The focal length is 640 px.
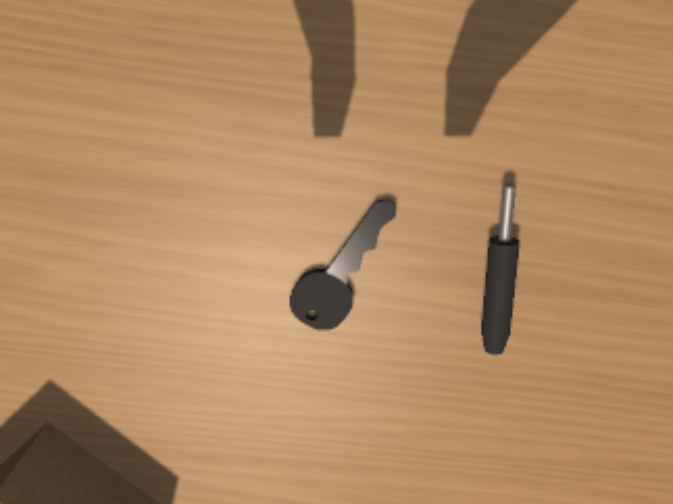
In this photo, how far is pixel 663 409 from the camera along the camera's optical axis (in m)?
0.225

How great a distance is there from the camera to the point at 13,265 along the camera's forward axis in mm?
211

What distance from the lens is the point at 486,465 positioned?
0.235 m

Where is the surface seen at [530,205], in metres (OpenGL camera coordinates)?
(0.061, 0.015, -0.199)

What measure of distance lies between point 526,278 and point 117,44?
142 mm

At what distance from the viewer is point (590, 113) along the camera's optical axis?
188 mm

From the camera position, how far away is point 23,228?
0.206 m

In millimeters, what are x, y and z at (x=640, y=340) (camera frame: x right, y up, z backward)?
(105, -31, -215)

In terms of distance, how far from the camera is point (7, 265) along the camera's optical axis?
0.693ft

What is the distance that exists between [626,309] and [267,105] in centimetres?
13.5

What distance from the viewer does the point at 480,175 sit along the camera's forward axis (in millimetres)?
196

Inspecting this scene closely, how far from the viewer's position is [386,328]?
216 mm

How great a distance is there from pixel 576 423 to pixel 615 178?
9.2 centimetres
